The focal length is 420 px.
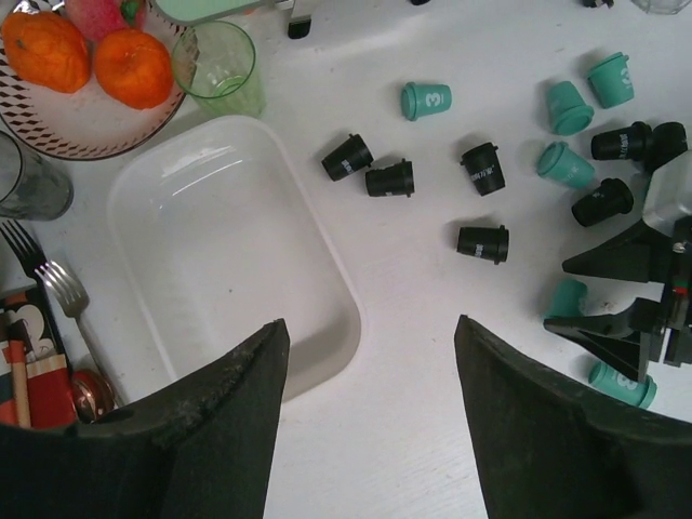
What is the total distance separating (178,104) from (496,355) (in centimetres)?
38.5

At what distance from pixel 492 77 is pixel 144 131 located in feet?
1.15

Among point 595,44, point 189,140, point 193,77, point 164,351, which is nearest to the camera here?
point 164,351

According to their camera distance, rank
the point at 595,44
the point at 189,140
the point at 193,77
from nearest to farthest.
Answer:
the point at 189,140 → the point at 193,77 → the point at 595,44

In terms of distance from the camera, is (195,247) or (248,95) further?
(195,247)

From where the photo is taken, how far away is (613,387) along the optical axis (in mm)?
354

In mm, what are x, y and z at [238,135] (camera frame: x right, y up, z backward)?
(-98, 113, -381)

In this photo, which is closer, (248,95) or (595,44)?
(248,95)

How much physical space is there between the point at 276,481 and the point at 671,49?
56.7 cm

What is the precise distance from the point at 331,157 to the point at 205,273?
163mm

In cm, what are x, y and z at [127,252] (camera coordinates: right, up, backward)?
(-18.5, 0.7, -35.5)

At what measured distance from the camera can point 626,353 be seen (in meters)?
0.31

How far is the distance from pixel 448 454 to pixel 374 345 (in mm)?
117

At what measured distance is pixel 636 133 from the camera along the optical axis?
1.244ft

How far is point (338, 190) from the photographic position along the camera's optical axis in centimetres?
41.4

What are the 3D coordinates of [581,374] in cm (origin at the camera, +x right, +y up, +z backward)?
(21.4, -10.4, -38.3)

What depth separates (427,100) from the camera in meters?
0.39

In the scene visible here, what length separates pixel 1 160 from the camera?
35.6cm

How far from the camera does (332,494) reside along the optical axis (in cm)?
38.0

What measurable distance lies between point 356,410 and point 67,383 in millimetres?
265

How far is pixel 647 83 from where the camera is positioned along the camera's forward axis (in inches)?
16.31

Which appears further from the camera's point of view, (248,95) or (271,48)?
(271,48)

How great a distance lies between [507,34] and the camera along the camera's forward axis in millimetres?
427
